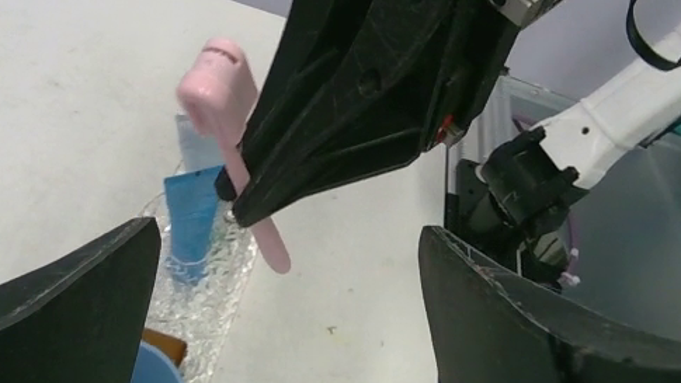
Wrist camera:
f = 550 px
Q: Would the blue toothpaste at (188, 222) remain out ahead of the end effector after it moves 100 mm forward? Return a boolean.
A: True
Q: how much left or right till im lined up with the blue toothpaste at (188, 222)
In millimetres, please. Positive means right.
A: -81
